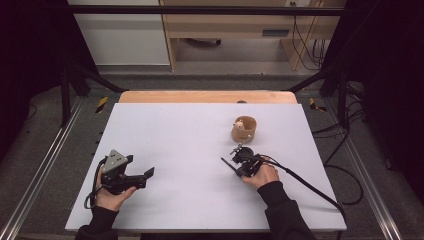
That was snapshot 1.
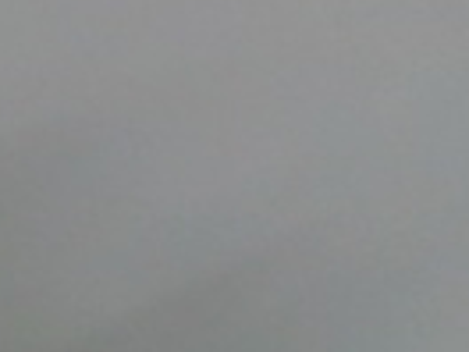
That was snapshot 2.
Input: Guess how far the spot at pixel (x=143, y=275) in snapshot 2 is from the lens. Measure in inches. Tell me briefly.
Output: Around 7.7 inches.
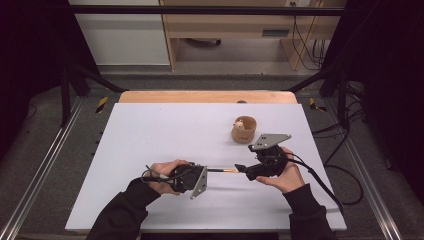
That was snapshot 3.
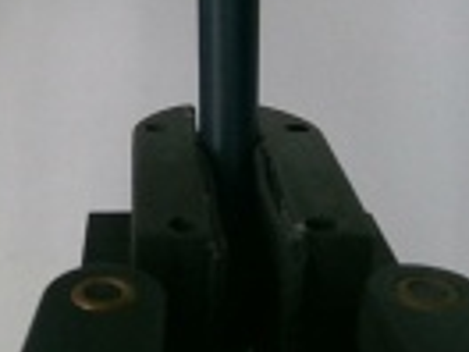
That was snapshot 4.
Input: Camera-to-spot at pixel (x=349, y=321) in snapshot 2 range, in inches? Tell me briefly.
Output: 7.7 inches.
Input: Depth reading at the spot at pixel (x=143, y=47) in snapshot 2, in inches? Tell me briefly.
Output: About 9.6 inches.
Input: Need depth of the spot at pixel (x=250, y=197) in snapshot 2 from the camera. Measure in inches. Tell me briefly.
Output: Approximately 8.4 inches.
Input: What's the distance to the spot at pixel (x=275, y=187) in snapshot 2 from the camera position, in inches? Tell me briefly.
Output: 8.6 inches or so.
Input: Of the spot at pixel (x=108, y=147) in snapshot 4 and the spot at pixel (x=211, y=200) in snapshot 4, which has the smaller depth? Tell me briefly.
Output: The spot at pixel (x=211, y=200) in snapshot 4 is nearer.
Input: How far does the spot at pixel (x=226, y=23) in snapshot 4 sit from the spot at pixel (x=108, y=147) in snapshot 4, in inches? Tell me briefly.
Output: About 5.6 inches apart.
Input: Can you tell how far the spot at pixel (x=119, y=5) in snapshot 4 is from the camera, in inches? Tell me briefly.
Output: Somewhere near 8.6 inches.
